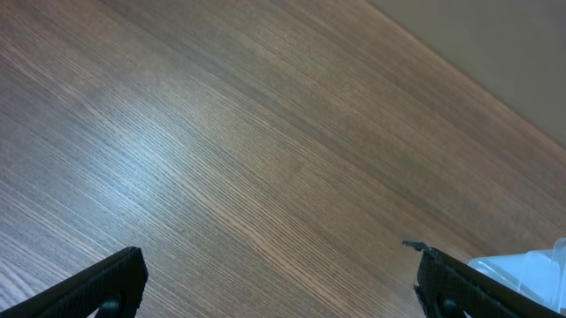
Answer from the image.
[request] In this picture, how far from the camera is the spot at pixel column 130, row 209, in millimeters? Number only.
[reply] 248
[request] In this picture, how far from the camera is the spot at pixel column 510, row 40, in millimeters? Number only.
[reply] 365
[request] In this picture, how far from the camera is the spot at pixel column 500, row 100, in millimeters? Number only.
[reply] 420
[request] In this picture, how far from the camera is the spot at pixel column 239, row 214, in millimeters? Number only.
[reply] 270
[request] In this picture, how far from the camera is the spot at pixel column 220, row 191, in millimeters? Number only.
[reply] 273
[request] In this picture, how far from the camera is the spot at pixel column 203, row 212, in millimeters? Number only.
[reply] 262
